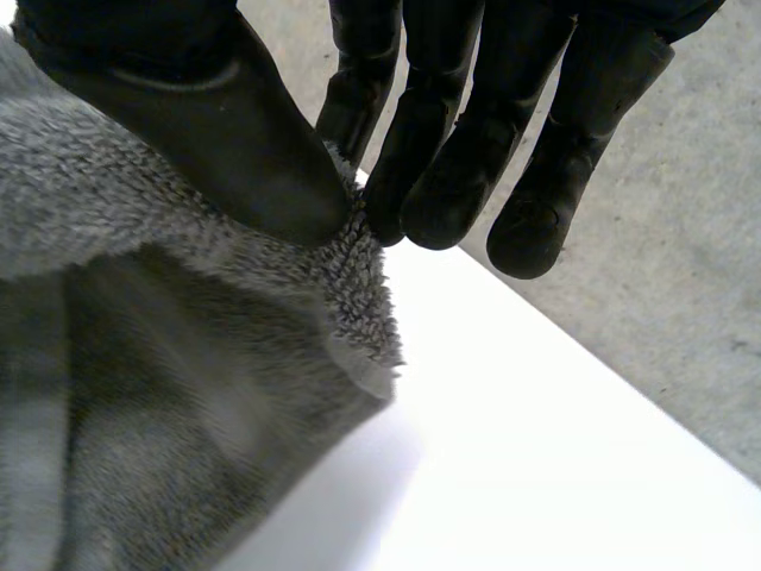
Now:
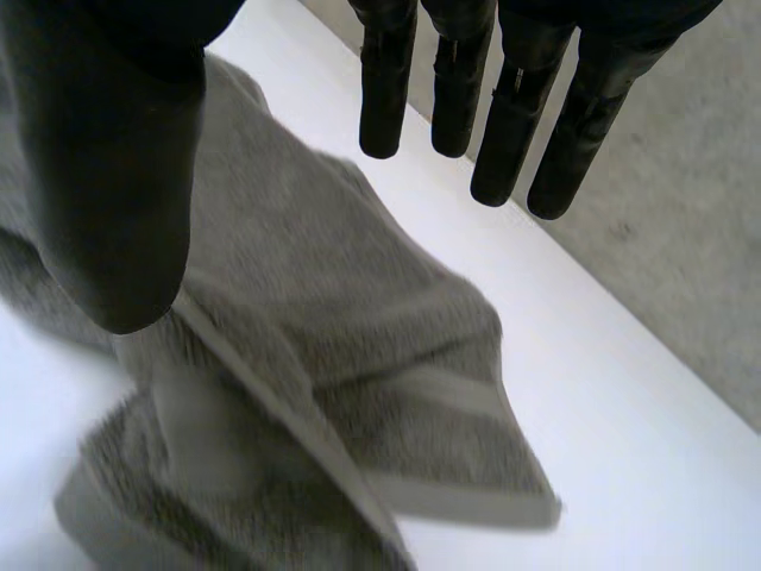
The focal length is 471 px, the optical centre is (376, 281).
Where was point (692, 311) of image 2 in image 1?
[644, 333]
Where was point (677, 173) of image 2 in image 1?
[607, 181]
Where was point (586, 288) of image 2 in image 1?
[525, 320]
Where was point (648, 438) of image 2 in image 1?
[613, 516]
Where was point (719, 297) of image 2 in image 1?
[671, 316]
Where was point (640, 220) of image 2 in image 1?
[574, 237]
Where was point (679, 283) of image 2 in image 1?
[626, 304]
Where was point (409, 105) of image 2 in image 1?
hidden
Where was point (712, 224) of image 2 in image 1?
[652, 234]
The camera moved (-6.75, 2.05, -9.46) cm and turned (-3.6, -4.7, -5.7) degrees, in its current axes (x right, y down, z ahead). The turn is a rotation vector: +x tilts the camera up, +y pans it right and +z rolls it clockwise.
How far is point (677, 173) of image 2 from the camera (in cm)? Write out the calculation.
Match in image 1: (607, 181)
Lens distortion: small
With the camera's turn undone = (607, 181) rotated by (3.6, 4.7, 5.7) degrees = (672, 171)
Disparity in x = 672 − 677 = -5 px, too small to triangulate
Depth by eye ≈ 58.0 cm
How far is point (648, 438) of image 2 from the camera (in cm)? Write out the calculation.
Match in image 1: (613, 516)
Lens distortion: small
With the camera's turn undone = (613, 516) rotated by (3.6, 4.7, 5.7) degrees = (631, 514)
Disparity in y = 514 − 438 = 76 px
Pixels from centre = 514 − 281 = 233 px
Depth = (focal length × move down − pixels from centre × move ahead) / disparity = (471 × 2.05 − 233 × (-9.46)) / 76 = (965.55 − (-2204.18)) / 76 = 3169.73 / 76 = 41.7 cm
